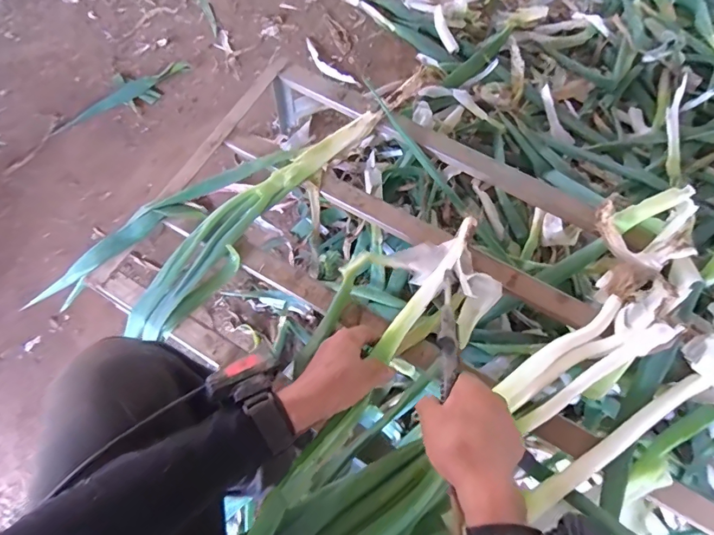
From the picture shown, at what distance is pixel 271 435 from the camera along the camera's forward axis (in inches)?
15.34

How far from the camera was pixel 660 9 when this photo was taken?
1.194m

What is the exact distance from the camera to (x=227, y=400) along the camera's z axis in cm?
39.9

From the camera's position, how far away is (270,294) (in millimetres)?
941

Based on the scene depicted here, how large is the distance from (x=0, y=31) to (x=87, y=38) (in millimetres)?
267

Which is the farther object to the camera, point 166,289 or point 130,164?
point 130,164

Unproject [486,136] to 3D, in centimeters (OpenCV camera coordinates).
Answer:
(32.8, -33.2, 108.1)

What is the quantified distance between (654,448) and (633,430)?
0.038 metres

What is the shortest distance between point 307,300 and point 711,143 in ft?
3.382

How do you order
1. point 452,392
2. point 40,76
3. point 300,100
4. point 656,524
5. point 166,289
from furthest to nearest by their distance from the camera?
point 40,76 → point 300,100 → point 656,524 → point 166,289 → point 452,392

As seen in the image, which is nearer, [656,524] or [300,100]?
[656,524]

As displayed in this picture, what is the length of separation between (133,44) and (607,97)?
4.326 ft

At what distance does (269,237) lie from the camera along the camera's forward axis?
1.025m

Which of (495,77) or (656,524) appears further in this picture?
(495,77)

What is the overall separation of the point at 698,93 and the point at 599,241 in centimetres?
69.0

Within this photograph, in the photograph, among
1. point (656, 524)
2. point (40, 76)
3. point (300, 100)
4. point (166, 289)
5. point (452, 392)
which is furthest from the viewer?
point (40, 76)

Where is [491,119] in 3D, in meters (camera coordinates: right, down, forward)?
(0.349, -0.382, 1.100)

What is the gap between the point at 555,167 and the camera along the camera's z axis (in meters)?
0.997

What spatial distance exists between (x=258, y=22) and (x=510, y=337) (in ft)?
3.753

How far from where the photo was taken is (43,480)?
0.357 metres

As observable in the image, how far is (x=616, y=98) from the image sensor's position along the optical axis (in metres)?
1.089

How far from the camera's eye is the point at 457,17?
123.5 cm

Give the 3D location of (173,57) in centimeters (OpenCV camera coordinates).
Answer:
(-52.4, -60.2, 121.7)
